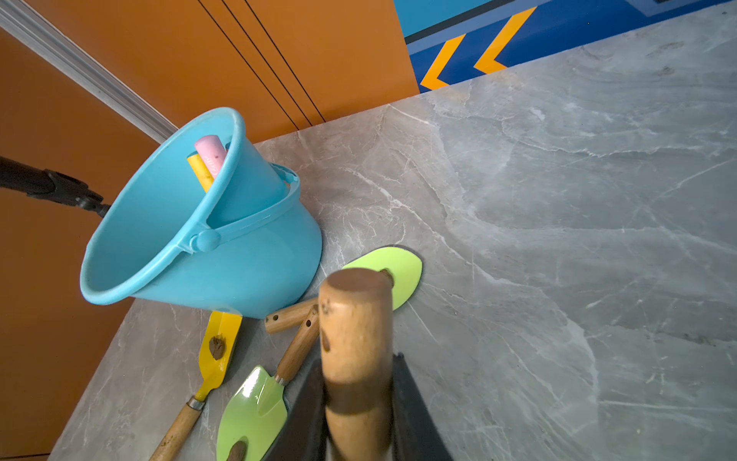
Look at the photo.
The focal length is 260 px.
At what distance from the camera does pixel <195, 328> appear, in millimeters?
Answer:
Around 408 millimeters
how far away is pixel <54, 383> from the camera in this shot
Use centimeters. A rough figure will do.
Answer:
Around 48 centimeters
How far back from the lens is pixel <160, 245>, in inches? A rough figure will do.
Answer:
Around 13 inches
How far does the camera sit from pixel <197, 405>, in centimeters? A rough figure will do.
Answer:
Around 32 centimeters
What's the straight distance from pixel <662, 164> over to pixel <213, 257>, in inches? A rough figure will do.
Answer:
Around 16 inches
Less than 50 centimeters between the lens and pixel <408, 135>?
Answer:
Yes
